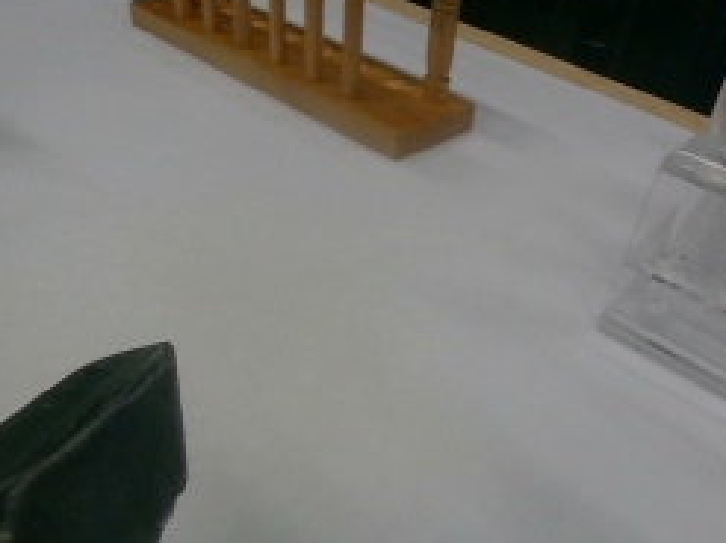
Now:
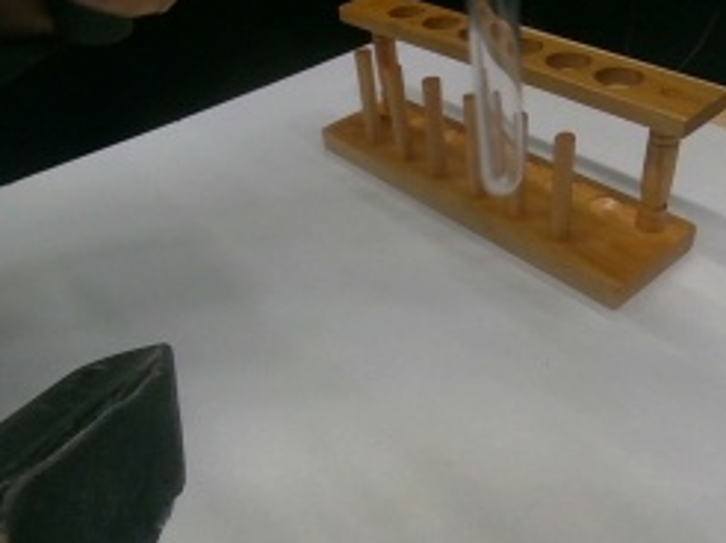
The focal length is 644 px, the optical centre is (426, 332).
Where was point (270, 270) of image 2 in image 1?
[52, 104]
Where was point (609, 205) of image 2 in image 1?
[399, 85]
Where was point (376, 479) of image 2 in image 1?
[139, 259]
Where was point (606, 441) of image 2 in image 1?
[373, 244]
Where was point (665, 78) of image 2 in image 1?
out of view
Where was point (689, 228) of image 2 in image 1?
[469, 106]
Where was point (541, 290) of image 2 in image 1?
[332, 143]
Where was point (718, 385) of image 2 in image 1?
[480, 215]
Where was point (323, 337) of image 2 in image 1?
[102, 157]
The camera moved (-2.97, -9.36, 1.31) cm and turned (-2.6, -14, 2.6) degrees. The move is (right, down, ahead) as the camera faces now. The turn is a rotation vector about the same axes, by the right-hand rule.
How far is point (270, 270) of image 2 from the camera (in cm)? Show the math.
In image 1: (52, 104)
Lens distortion: small
With the camera's turn undone = (52, 104) rotated by (2.6, 14, -2.6) degrees = (226, 108)
Parallax in y = 108 − 270 = -162 px
Pixels from centre = 108 − 332 = -224 px
Depth = (focal length × move down − pixels from centre × move ahead) ÷ parallax = (644 × (-9.36) − (-224) × 1.31) ÷ (-162) = (-6027.84 − (-293.44)) ÷ (-162) = -5734.4 ÷ (-162) = 35.4 cm
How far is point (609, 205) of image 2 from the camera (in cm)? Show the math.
In image 1: (399, 85)
Lens distortion: small
With the camera's turn undone = (399, 85) rotated by (2.6, 14, -2.6) degrees = (547, 44)
Parallax in y = 44 − 205 = -161 px
Pixels from centre = 44 − 332 = -288 px
Depth = (focal length × move down − pixels from centre × move ahead) ÷ parallax = (644 × (-9.36) − (-288) × 1.31) ÷ (-161) = (-6027.84 − (-377.28)) ÷ (-161) = -5650.56 ÷ (-161) = 35.1 cm
